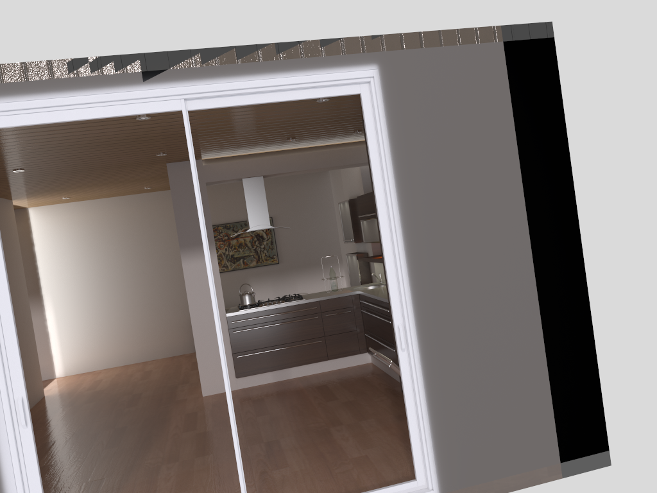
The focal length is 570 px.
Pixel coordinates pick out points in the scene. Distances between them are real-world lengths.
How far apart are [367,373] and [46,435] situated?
3468 mm

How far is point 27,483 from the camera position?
301 cm

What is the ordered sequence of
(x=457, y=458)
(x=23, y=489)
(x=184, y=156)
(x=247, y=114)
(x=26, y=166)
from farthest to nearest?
(x=184, y=156)
(x=26, y=166)
(x=247, y=114)
(x=457, y=458)
(x=23, y=489)

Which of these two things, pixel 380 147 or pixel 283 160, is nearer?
pixel 380 147

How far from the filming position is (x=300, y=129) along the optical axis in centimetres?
560

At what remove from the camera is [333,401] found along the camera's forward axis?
5638mm

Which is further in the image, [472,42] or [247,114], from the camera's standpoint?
[247,114]

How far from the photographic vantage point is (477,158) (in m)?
3.52

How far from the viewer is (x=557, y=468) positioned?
364 cm

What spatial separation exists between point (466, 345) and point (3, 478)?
267 centimetres

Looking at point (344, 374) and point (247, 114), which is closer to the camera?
point (247, 114)

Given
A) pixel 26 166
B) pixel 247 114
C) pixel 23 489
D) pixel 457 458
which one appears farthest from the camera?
pixel 26 166

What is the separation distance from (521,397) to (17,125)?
10.9 feet

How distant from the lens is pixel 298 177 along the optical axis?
9.75 m

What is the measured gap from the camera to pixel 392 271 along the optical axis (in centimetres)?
347

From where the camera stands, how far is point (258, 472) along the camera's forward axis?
13.8ft

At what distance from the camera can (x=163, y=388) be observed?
724 centimetres

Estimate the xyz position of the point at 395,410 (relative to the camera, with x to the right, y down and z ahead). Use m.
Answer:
(0.60, 1.47, 5.11)

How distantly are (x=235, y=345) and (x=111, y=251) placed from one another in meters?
3.68

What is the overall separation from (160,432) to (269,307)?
1843 mm

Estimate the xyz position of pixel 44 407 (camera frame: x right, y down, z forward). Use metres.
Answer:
(-3.57, 2.02, 7.16)

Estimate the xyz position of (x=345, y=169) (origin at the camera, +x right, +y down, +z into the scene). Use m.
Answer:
(0.24, -1.10, 8.20)

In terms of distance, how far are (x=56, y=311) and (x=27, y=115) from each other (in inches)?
265
